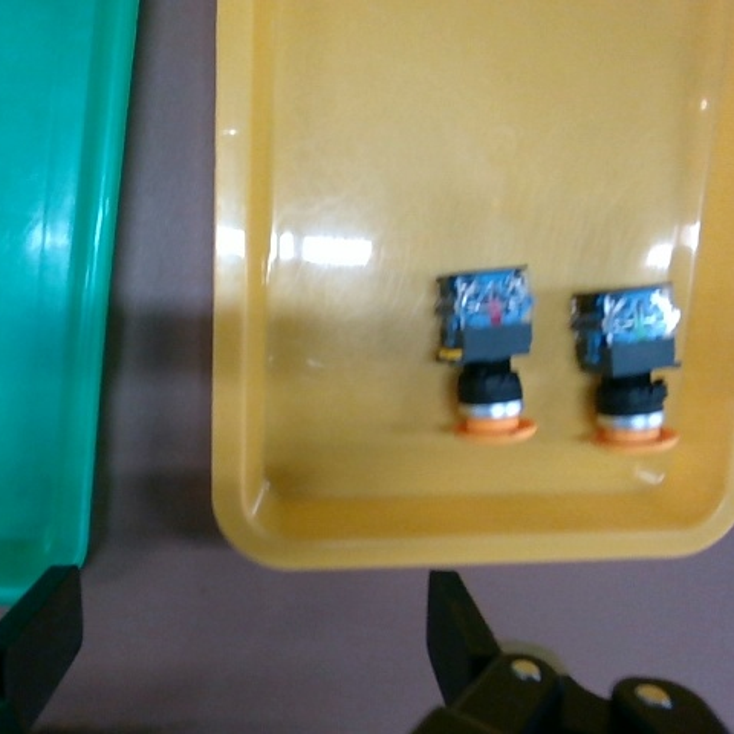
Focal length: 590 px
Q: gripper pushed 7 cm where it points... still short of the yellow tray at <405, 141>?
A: yes
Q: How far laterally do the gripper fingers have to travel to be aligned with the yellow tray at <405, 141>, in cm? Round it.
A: For the yellow tray at <405, 141>: 6 cm right.
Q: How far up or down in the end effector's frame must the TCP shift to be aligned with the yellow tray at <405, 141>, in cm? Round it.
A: Shift 15 cm up.
